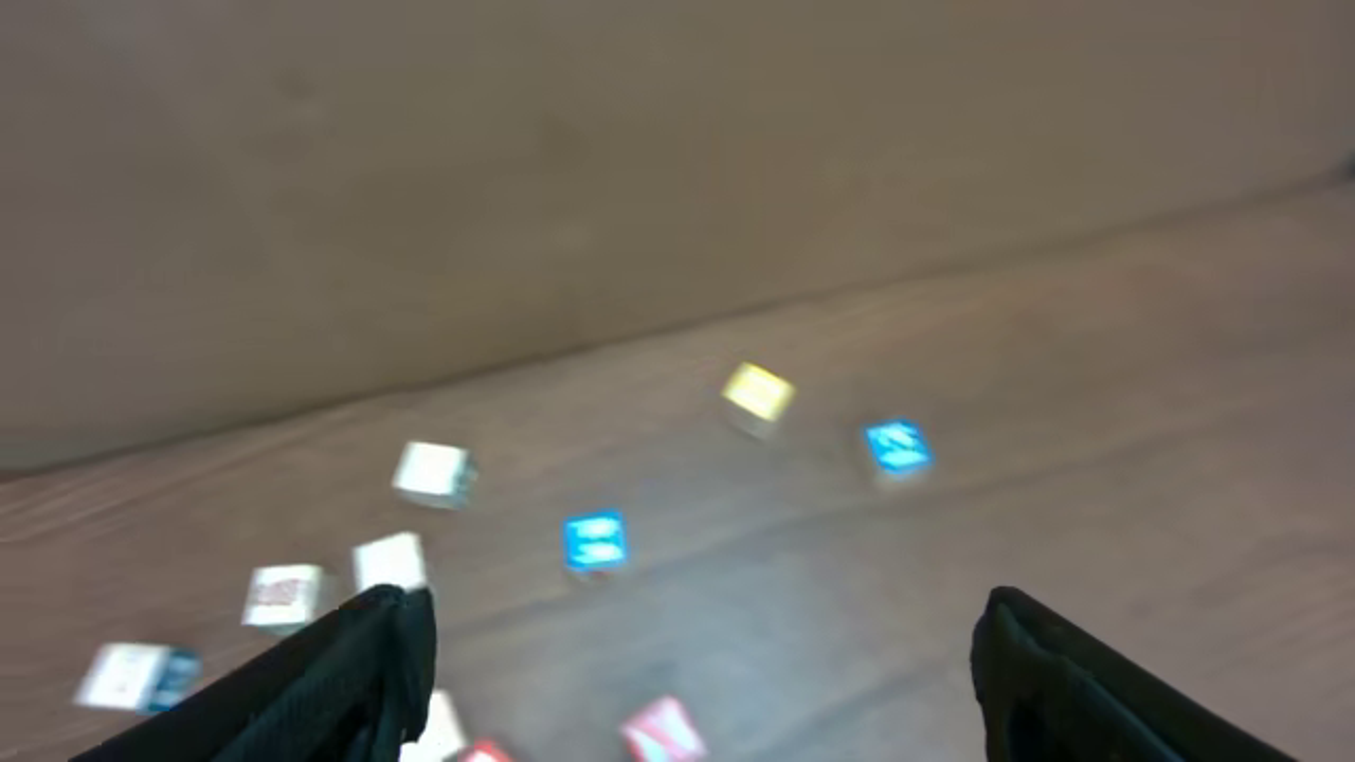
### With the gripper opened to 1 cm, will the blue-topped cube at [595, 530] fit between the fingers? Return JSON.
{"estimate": false}

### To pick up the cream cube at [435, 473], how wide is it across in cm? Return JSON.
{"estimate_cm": 4.3}

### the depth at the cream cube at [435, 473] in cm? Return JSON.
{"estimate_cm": 40.8}

